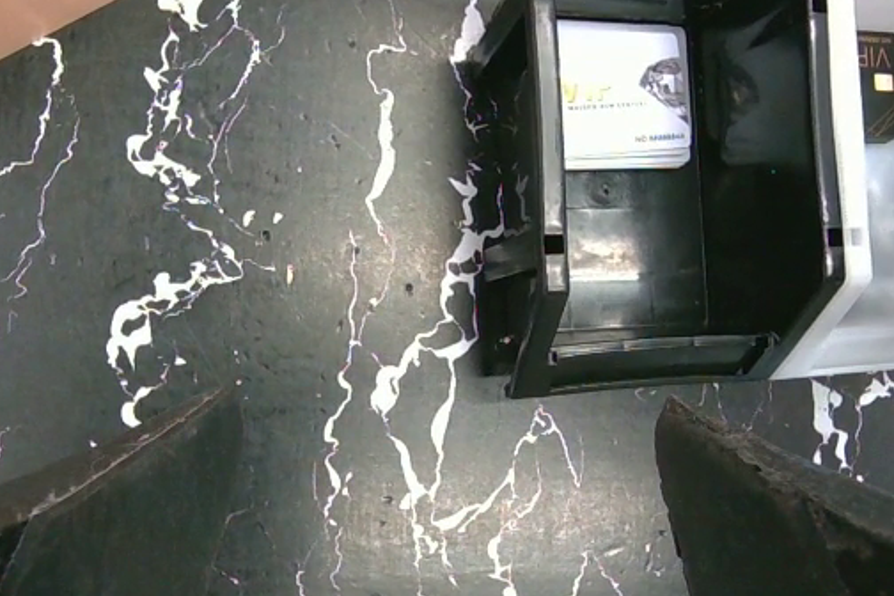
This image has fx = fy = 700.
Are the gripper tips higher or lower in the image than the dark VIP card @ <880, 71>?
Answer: lower
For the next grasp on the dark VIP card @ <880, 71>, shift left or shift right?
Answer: right
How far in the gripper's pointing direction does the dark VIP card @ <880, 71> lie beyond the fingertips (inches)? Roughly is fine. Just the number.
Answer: 9
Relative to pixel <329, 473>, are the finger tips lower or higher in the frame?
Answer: higher
